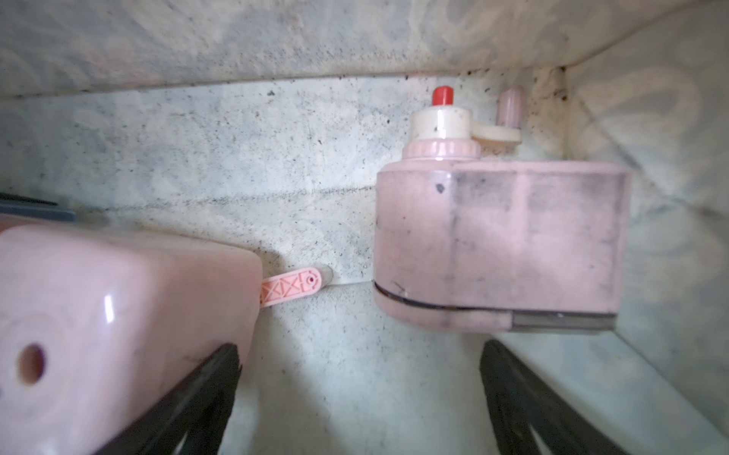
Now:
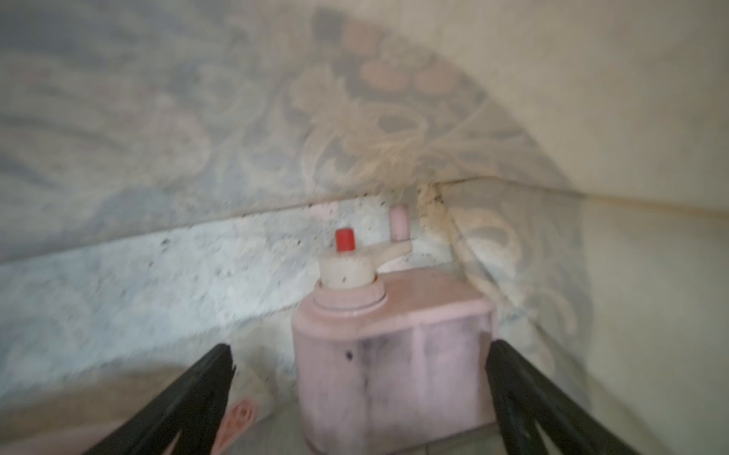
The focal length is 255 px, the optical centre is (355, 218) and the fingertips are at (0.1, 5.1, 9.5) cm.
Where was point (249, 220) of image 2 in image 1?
[344, 84]
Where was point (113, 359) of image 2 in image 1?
[221, 197]
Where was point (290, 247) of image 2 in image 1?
[379, 124]
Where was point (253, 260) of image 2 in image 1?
[342, 131]
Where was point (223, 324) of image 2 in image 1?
[309, 189]
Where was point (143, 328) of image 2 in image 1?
[246, 176]
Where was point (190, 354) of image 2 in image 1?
[279, 211]
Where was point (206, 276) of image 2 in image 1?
[300, 139]
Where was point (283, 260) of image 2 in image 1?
[370, 138]
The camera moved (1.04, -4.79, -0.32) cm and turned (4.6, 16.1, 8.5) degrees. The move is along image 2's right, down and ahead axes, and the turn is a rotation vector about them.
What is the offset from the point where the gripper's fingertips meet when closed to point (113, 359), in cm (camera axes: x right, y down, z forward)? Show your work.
In image 1: (221, 197)
Lens distortion: small, but non-square pixels can throw off triangulation
Estimated depth ≈ 12.0 cm
Right of the camera ≈ -11.4 cm
Down from the camera ≈ 6.3 cm
Offset = (right, down, depth) - fingertips = (-11.4, 6.3, 12.0) - (0.1, 5.1, 9.5) = (-11.5, 1.2, 2.5) cm
Would the fingertips close on that exact spot? no
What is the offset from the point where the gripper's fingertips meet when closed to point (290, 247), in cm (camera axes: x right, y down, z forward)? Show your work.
In image 1: (379, 124)
Lens distortion: small, but non-square pixels can throw off triangulation
Estimated depth ≈ 14.0 cm
Right of the camera = (x - centre x) · depth / focal length = (290 - 355) · 14.0 / 255 = -3.6 cm
Down from the camera = (y - centre y) · depth / focal length = (247 - 218) · 14.0 / 255 = 1.6 cm
Offset = (right, down, depth) - fingertips = (-3.6, 1.6, 14.0) - (0.1, 5.1, 9.5) = (-3.7, -3.5, 4.5) cm
Would the fingertips close on that exact spot? no
